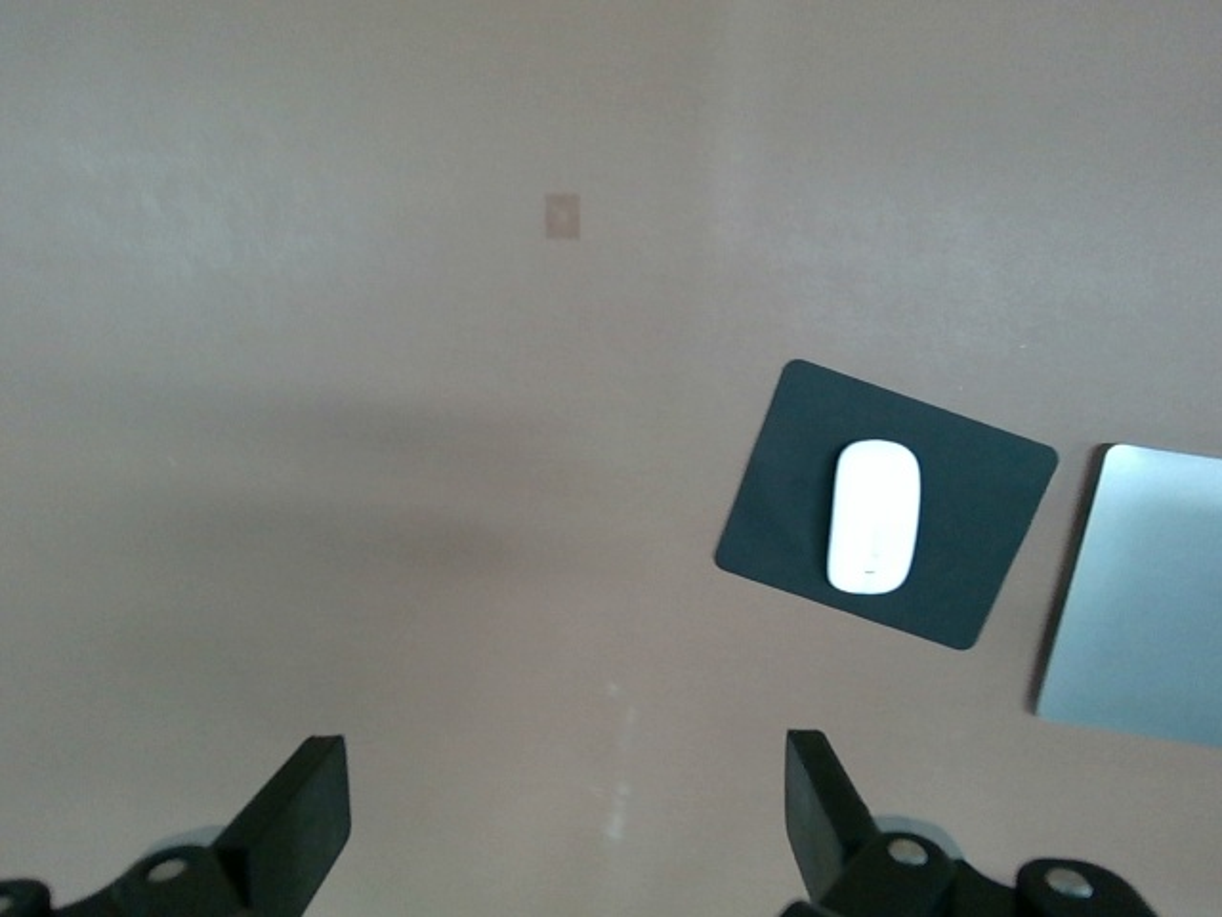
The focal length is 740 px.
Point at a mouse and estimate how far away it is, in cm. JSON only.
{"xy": [877, 518], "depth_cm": 51.0}
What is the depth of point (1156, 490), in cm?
51.4
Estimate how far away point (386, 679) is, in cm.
57.7
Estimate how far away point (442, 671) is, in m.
0.574
